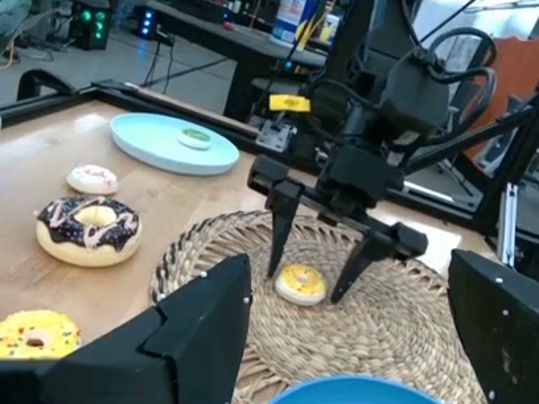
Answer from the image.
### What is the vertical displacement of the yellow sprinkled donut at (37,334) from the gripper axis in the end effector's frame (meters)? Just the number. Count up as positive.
-0.115

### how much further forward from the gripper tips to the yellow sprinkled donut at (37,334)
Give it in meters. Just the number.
0.114

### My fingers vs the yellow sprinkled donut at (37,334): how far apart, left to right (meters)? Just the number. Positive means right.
-0.174

